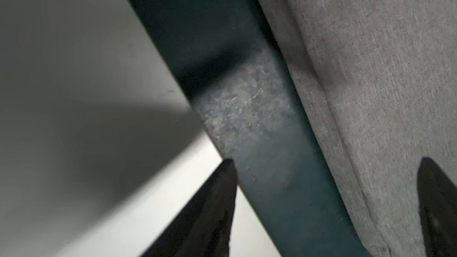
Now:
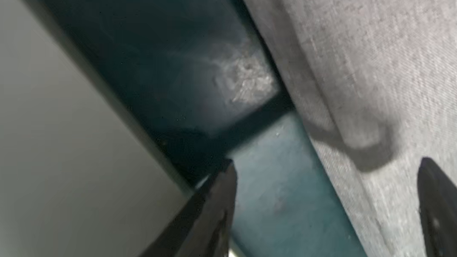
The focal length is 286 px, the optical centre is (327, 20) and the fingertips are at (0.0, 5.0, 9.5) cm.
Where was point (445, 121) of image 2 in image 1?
[413, 112]
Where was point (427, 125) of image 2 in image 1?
[399, 115]
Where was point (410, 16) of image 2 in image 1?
[383, 32]
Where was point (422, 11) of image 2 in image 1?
[392, 28]
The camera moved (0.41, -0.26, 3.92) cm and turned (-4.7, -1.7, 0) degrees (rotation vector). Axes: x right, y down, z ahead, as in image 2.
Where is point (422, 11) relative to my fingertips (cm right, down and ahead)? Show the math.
Same point in image 1: (392, 28)
Lens distortion: small
Corrected for the turn = (392, 28) rotated by (4.7, 1.7, 0) degrees = (401, 4)
Parallax in x = 401 - 422 = -21 px
Pixels from centre = 401 - 327 = 74 px
Depth = (focal length × move right - pixels from centre × move ahead) / parallax = (286 × 0.41 - 74 × 3.92) / (-21) = (117.26 - 290.08) / (-21) = -172.82 / (-21) = 8.2 cm
Right of the camera = (x - centre x) × depth / focal length = (422 - 327) × 8.2 / 286 = 2.7 cm
Down from the camera = (y - centre y) × depth / focal length = (11 - 20) × 8.2 / 286 = -0.3 cm
Offset = (right, down, depth) - fingertips = (2.7, -0.3, 8.2) - (0.0, 5.0, 9.5) = (2.7, -5.3, -1.3) cm
Between the fingers? no
